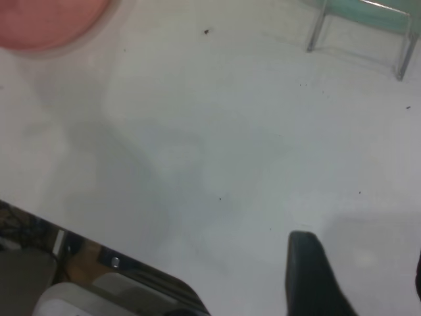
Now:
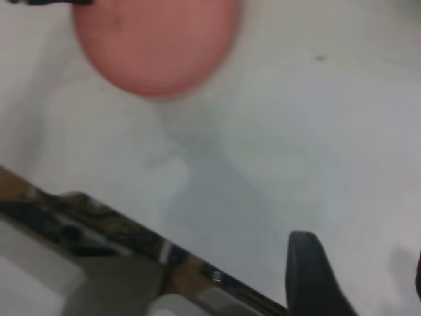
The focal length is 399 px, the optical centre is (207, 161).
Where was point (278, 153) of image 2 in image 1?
[166, 125]
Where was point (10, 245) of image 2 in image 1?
out of view
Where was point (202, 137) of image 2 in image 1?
[87, 111]
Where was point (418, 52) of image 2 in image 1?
[291, 29]
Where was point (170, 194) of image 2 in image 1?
[52, 172]
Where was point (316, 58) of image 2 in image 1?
[200, 31]
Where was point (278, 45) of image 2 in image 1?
[163, 16]
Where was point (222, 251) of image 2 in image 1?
[110, 228]
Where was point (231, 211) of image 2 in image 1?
[119, 186]
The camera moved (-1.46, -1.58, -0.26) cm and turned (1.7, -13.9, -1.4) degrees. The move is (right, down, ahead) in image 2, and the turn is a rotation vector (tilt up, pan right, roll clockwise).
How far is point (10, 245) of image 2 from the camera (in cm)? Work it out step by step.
Match in image 1: out of view, so can't triangulate
Depth by eye: about 113.5 cm
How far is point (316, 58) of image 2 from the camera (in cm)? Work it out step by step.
Match in image 1: (200, 31)
Lens distortion: small
Without the rotation = (200, 31) rotated by (-1.7, 13.9, 1.4) degrees = (301, 42)
Parallax in y = 42 - 58 = -16 px
Pixels from centre = 42 - 161 = -119 px
Depth = (focal length * move down - pixels from centre * move ahead) / parallax = (399 * (-1.58) - (-119) * (-0.26)) / (-16) = (-630.42 - 30.94) / (-16) = -661.36 / (-16) = 41.3 cm
